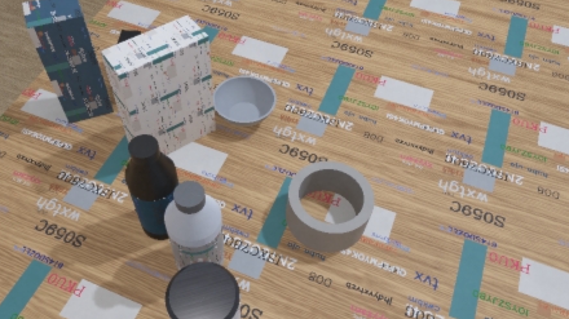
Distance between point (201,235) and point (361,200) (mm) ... 209 millimeters
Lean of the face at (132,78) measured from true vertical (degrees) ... 1 deg
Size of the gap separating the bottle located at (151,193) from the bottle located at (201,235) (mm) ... 11 millimeters
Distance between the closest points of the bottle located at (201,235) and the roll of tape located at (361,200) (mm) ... 84 millimeters
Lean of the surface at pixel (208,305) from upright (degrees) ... 90 deg
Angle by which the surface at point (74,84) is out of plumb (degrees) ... 0 deg
